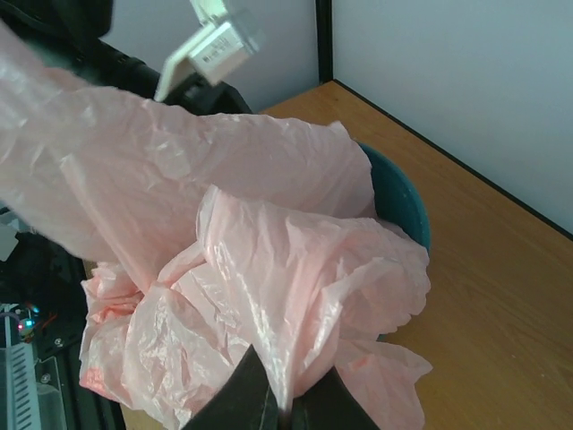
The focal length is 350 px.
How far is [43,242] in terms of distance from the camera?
0.52 m

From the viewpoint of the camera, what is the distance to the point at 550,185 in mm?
570

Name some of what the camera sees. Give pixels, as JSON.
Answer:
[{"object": "film", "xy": [269, 269]}]

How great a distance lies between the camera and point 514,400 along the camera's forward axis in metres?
0.42

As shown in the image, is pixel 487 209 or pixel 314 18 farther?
pixel 314 18

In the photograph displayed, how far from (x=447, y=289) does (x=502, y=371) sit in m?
0.12

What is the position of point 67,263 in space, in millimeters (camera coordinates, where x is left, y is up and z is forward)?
(387, -89, 614)

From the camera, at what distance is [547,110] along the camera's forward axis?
51.7 cm

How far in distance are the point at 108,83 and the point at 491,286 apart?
21.74 inches

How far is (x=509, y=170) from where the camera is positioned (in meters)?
0.62

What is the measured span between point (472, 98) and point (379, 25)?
26.0cm

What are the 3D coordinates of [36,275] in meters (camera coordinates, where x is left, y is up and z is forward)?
(0.357, -0.089, 0.495)

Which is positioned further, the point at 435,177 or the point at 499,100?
the point at 435,177

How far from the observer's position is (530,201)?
2.020ft

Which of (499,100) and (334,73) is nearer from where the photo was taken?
(499,100)

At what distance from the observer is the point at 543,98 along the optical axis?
51.4 cm

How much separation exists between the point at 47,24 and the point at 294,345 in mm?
241

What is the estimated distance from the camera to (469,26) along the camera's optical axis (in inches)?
22.05
